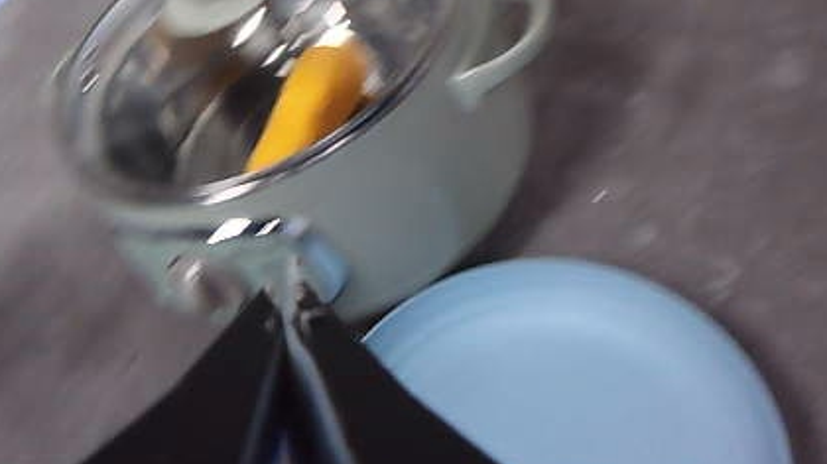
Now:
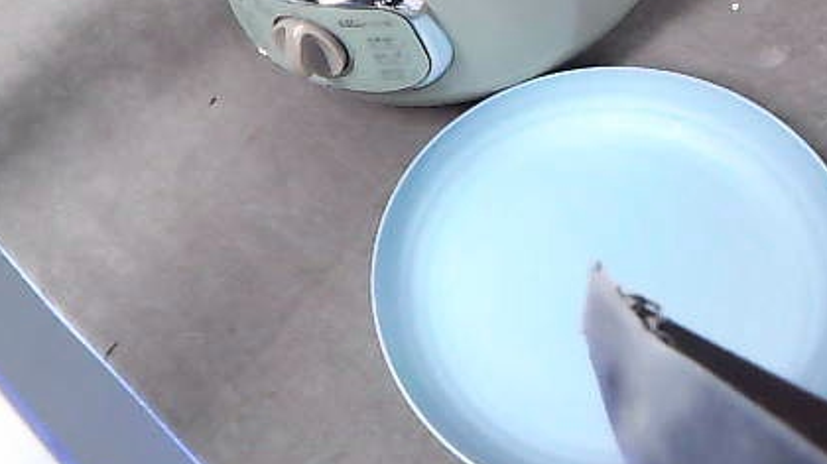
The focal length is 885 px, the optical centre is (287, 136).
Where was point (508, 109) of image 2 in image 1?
[413, 317]
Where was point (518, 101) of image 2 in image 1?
[421, 308]
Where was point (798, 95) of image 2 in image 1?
[674, 265]
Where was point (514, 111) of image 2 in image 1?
[419, 318]
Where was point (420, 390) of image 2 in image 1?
out of view
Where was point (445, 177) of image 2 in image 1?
hidden
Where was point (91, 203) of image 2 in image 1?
out of view
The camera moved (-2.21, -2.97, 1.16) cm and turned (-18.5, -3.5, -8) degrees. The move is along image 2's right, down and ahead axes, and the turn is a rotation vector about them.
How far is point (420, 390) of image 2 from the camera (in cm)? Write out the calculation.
In image 1: out of view, so can't triangulate
Depth by eye: about 39.3 cm
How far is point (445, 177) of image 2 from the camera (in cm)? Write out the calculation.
In image 1: hidden, so can't triangulate
Depth by eye: about 44.5 cm
